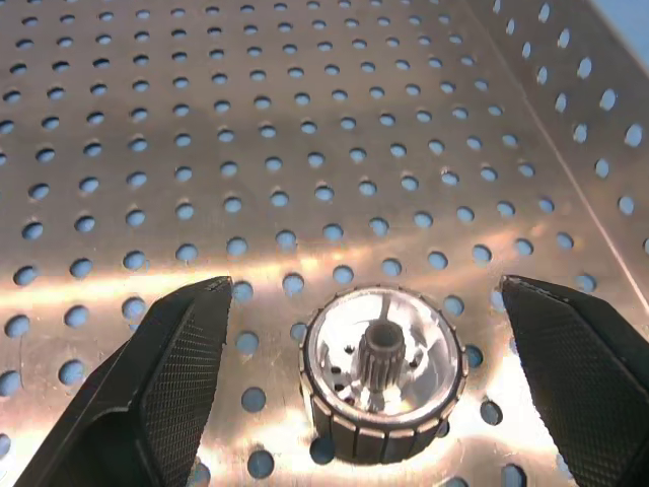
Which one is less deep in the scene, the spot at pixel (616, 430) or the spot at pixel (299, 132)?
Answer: the spot at pixel (616, 430)
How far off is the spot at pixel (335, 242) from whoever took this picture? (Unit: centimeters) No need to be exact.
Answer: 15 cm
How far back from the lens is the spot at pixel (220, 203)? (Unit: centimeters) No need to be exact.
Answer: 15 cm
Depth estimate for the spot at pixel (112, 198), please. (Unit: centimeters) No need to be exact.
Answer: 15 cm
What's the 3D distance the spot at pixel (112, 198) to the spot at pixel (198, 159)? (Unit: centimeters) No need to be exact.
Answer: 4 cm
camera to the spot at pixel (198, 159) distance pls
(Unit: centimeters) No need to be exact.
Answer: 16 cm
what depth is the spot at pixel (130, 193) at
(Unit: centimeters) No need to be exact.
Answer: 15 cm
